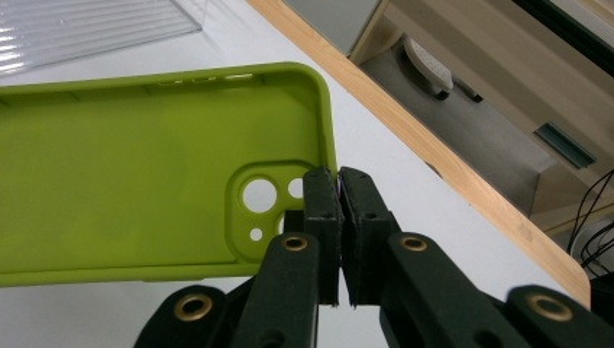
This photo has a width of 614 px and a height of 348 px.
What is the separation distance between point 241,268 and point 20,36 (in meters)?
0.31

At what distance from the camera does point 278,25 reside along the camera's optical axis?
1.524 ft

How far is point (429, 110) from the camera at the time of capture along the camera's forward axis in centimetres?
170.5

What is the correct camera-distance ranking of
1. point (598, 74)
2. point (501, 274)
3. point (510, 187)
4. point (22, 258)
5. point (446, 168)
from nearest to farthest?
1. point (22, 258)
2. point (501, 274)
3. point (446, 168)
4. point (598, 74)
5. point (510, 187)

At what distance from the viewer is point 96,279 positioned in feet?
0.31

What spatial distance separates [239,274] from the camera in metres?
0.09

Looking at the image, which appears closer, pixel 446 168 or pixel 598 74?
pixel 446 168

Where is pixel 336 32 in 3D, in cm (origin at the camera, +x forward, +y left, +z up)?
(151.6, -15.0, 68.7)

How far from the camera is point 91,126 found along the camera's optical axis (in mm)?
112

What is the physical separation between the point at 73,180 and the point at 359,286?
100 mm

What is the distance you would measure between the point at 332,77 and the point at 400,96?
52.81 inches

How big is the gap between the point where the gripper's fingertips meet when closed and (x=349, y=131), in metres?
0.26

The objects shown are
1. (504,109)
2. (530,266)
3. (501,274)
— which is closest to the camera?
(501,274)

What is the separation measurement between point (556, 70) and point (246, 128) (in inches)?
55.07

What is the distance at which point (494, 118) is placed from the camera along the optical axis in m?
1.97

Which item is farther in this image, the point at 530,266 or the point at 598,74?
the point at 598,74

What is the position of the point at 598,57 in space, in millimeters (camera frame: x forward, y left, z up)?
(776, -727, 291)

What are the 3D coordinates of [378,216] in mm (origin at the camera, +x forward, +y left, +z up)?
(73, -17, -10)

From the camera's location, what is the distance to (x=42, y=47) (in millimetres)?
263

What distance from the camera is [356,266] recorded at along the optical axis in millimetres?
75

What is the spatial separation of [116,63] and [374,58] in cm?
171.4

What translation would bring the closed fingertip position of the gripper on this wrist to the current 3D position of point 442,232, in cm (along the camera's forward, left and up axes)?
(21.8, -13.5, -5.3)

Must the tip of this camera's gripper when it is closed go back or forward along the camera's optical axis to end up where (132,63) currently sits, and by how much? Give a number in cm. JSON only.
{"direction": "forward", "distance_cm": 18.1}

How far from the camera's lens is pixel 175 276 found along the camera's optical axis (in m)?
0.09

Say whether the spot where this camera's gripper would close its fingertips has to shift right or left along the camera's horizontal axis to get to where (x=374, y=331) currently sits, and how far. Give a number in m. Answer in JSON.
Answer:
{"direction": "right", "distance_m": 0.044}

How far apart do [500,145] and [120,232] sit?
81.71 inches
